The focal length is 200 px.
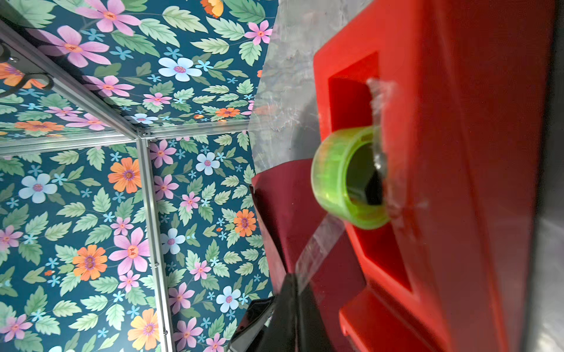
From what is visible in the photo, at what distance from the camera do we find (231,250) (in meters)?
0.782

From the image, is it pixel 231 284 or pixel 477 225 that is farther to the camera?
pixel 231 284

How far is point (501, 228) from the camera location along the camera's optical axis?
0.235ft

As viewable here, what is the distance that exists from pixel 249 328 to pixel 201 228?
59.2cm

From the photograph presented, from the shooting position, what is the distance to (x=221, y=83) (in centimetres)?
53.2

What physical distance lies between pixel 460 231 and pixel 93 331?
1005 mm

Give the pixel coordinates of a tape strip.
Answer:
(317, 247)

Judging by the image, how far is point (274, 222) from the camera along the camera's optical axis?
19.1 cm

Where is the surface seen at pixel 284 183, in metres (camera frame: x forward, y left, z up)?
(0.196, 0.010, -0.013)

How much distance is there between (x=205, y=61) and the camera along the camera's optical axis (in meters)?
0.442

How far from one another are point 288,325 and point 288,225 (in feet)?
0.407

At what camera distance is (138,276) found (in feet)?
2.218

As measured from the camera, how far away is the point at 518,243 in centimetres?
7.7

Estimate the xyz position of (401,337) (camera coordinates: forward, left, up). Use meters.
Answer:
(0.093, -0.050, -0.074)

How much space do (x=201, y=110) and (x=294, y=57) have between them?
50.0 cm

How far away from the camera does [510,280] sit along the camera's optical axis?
0.260 ft

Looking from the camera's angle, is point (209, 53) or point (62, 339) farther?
point (62, 339)

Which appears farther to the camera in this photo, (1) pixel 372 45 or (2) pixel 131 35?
(2) pixel 131 35
